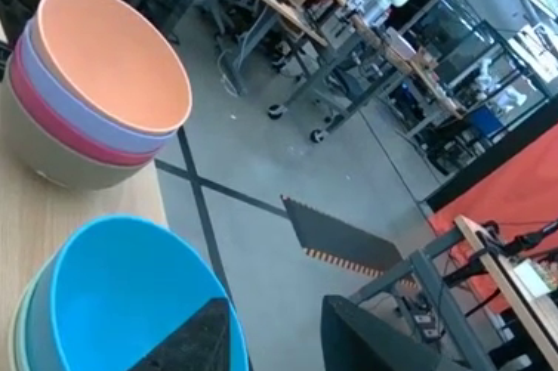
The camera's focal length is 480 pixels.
**Question:** Estimate the straight-line distance from the gripper tips to the cyan-blue bowl located at (122,333). (in mm) A rough figure will do.
**Answer:** 248

**Question:** What left/right and up/down correction puts the orange bowl located at (107,84) dead ahead of the jaws? (in mm) A rough figure will do.
**Answer:** 119 left; 30 up

**Question:** I want to know how far the orange bowl located at (107,84) is from the camera. (in mm) A rough figure will do.
**Answer:** 436

